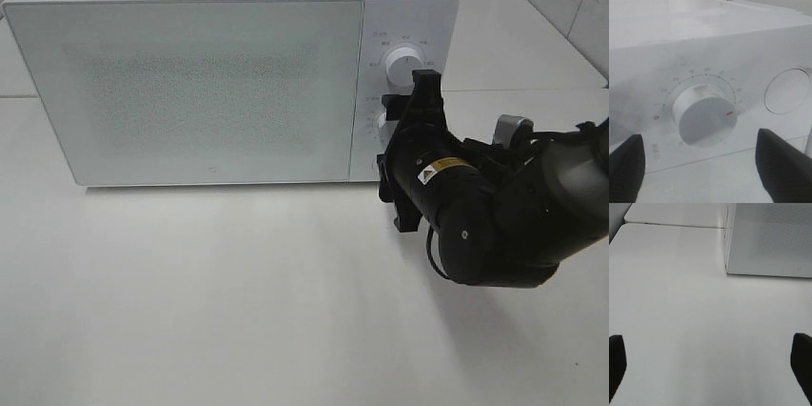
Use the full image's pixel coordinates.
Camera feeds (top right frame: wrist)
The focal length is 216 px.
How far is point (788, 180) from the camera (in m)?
0.089
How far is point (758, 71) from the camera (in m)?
0.136
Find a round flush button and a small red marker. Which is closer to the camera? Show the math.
Round flush button: pixel (787, 92), depth ≈ 14.9 cm
Small red marker: pixel (729, 113), depth ≈ 12.7 cm
Depths: 12.7 < 14.9
Answer: small red marker
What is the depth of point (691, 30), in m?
0.131
